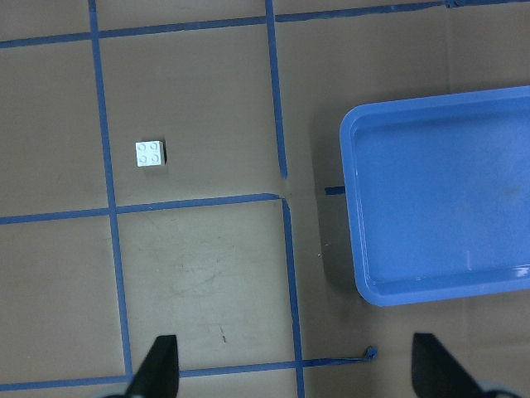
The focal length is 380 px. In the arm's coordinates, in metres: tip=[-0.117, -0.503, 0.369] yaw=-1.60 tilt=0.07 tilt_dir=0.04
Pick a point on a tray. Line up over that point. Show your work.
Tray: at (447, 199)
Spot straight below the gripper: (277, 230)
Error right in the image ≈ 0.236 m
Error up in the image ≈ 0.044 m
Image right, in the arm's axes = (cos(yaw), sin(yaw)) = (cos(-1.60), sin(-1.60)) = (-0.029, -1.000)
Image up, in the arm's axes = (-sin(yaw), cos(yaw)) = (1.000, -0.029)
Move = error right * image right + error up * image up = 0.236 * (-0.029, -1.000) + 0.044 * (1.000, -0.029) = (0.037, -0.237) m
New position = tip + move = (-0.117, -0.503) + (0.037, -0.237) = (-0.080, -0.740) m
Length of the move = sqrt(0.037^2 + (-0.237)^2) = 0.240 m
Lined up already (within 0.02 m)? 0.240 >= 0.02, so no
